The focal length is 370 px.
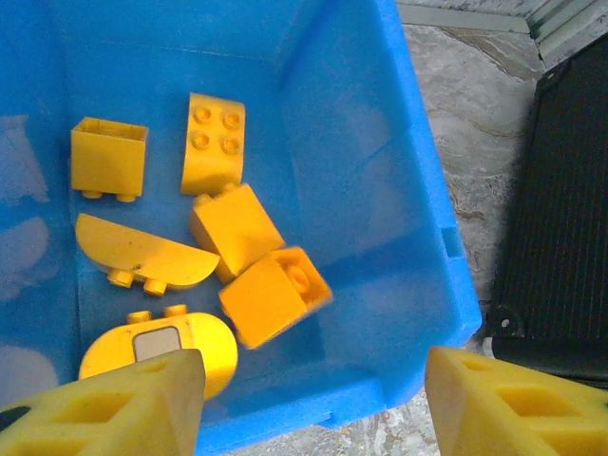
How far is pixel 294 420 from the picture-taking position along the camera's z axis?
0.507 feet

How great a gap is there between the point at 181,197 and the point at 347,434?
0.168 metres

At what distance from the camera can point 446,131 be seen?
318mm

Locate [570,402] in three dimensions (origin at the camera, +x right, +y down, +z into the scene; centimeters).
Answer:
(4.5, 3.0, 6.3)

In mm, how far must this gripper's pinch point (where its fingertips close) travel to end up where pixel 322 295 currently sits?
85

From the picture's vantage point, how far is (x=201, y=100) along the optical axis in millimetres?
211

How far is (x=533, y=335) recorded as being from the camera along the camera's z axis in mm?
226

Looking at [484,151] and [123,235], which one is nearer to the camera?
[123,235]

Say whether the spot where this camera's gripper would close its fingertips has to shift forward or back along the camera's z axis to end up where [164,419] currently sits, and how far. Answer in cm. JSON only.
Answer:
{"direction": "back", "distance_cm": 2.2}

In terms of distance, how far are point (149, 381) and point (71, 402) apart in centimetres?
1.3

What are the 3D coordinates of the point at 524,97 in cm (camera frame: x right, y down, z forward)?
(22.0, -13.3, 37.5)

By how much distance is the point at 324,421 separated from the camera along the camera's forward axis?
16.0 centimetres

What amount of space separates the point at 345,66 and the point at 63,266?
16.3 cm

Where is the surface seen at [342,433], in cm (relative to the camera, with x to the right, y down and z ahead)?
(2.0, 12.0, 21.7)

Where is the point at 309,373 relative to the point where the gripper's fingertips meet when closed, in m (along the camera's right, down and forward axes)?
(-0.001, 0.043, 0.107)

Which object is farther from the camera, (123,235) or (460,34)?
(460,34)

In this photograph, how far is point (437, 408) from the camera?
0.281ft

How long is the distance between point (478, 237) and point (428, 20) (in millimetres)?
224

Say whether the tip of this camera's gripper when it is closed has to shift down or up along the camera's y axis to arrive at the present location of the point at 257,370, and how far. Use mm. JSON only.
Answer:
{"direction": "down", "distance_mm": 43}

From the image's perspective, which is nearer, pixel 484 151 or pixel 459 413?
pixel 459 413

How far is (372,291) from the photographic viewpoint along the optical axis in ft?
0.585

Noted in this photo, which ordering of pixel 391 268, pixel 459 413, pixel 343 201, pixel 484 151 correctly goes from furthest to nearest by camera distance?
pixel 484 151, pixel 343 201, pixel 391 268, pixel 459 413

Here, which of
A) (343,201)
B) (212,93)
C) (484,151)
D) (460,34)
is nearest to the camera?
(343,201)

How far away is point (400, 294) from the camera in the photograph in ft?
0.527

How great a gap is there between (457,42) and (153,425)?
1.321 feet

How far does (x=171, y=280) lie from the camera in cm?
17.0

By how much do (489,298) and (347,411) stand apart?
0.174 meters
